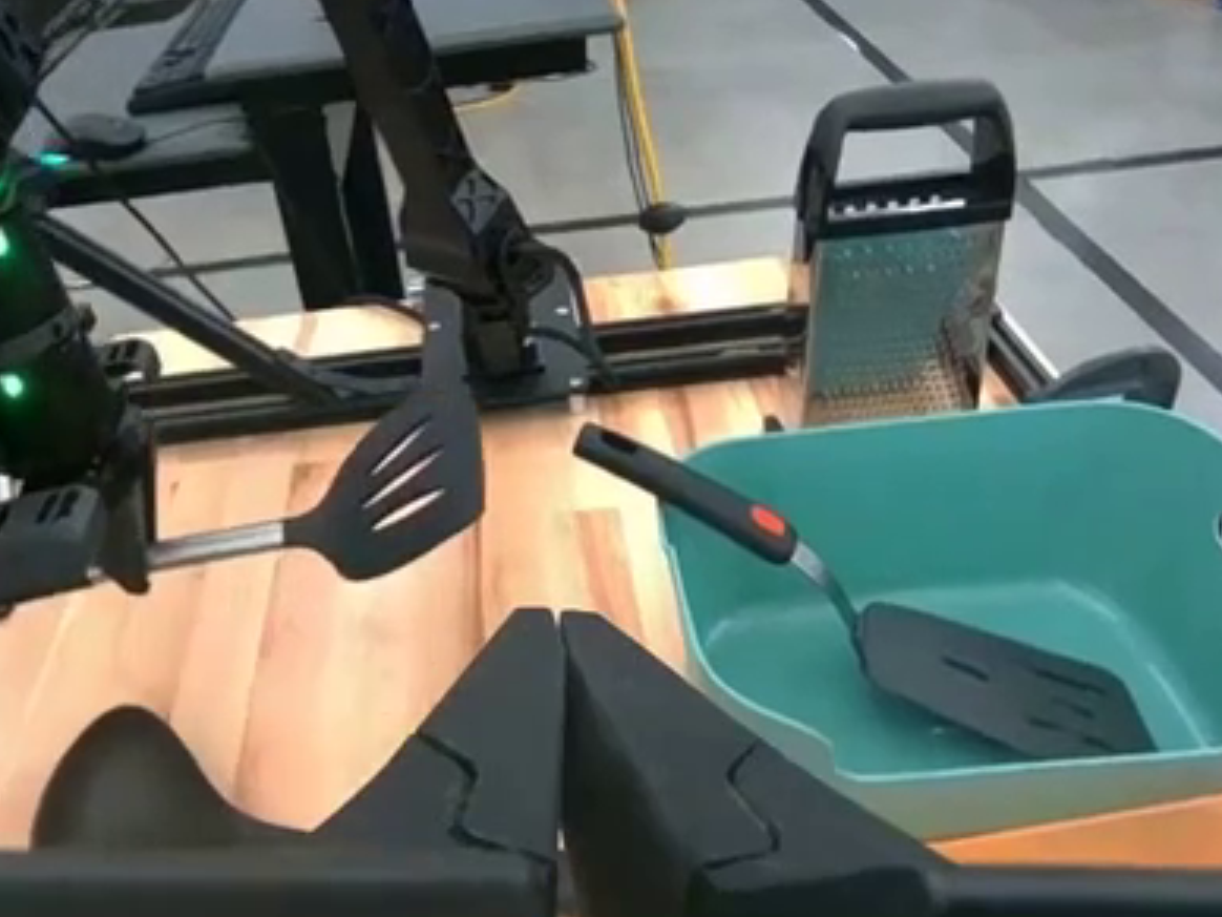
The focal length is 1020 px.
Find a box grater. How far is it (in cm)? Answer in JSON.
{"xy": [899, 234], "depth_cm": 58.3}
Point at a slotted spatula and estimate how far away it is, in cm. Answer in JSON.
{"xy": [1025, 694], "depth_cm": 50.3}
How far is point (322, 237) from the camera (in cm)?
125.3
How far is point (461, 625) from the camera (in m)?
0.622
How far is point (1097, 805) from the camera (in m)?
0.427
